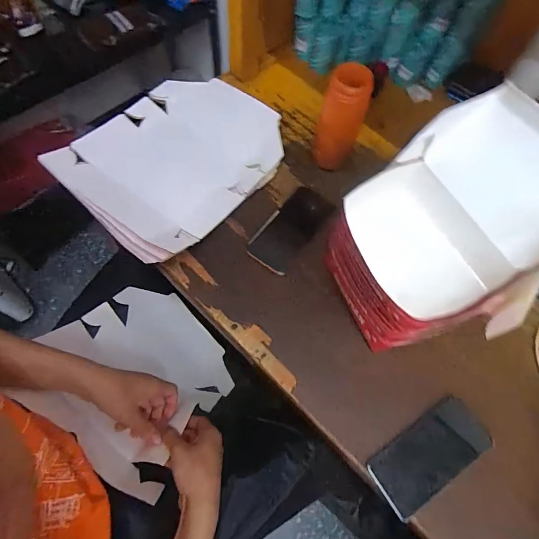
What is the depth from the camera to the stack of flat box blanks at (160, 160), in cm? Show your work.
Edge pixels: (92, 214), (271, 108)
Real size across the line of sight ≈ 36.7 cm
Size in the image = √((271 - 92)² + (214 - 108)²) = 208 px
Focal length ≈ 360 px
Distance = focal length · real size / size in the image = 360 · 36.7 / 208 = 63.5 cm
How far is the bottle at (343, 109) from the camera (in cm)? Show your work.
Edge pixels: (358, 63), (324, 169)
Real size across the line of sight ≈ 18.8 cm
Size in the image = √((358 - 324)² + (169 - 63)²) = 111 px
Distance = focal length · real size / size in the image = 360 · 18.8 / 111 = 61.0 cm
